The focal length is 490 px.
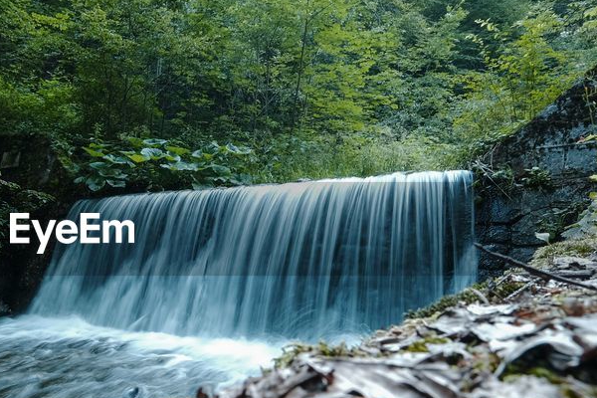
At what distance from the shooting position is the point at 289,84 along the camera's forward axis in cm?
1137

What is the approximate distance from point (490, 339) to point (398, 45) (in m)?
14.8

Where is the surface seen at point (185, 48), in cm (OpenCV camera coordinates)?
(-228, -295, 953)

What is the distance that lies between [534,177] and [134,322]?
4438 mm

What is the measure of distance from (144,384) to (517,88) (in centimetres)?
696

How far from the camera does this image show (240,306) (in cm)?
544

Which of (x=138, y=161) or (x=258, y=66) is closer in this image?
(x=138, y=161)

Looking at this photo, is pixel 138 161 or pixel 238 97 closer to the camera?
pixel 138 161

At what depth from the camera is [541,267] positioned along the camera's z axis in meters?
2.60

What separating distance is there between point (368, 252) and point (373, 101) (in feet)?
28.6

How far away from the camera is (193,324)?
213 inches

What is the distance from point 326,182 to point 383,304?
1.63 meters

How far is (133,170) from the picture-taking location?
7724mm

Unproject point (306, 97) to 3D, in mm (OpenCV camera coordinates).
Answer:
(23, -2259, 11560)

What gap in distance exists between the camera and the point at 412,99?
1593cm

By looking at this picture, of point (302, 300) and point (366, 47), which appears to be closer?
point (302, 300)

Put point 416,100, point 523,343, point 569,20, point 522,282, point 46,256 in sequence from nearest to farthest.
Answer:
point 523,343 → point 522,282 → point 46,256 → point 569,20 → point 416,100

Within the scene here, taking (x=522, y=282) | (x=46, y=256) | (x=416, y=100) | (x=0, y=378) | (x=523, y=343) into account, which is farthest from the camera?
(x=416, y=100)

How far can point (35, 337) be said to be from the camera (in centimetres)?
491

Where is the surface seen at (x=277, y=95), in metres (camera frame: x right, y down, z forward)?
(-0.64, -2.36, 11.63)

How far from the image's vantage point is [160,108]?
1037 cm

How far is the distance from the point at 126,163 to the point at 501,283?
6.60 metres

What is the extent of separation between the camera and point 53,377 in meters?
3.55
